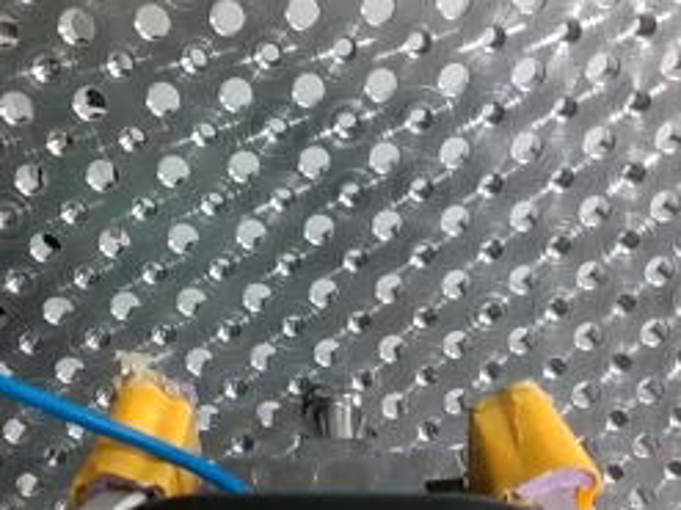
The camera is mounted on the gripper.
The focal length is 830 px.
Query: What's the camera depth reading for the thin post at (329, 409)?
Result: Roughly 9.9 inches
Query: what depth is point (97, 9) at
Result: Roughly 8.6 inches
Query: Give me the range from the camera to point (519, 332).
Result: Roughly 10.1 inches
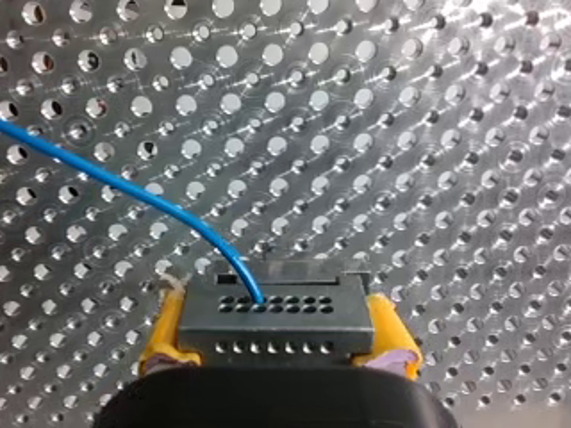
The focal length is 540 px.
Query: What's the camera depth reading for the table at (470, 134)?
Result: Roughly 9.9 inches
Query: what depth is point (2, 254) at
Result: Roughly 10.3 inches
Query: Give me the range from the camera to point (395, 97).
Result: Roughly 9.6 inches
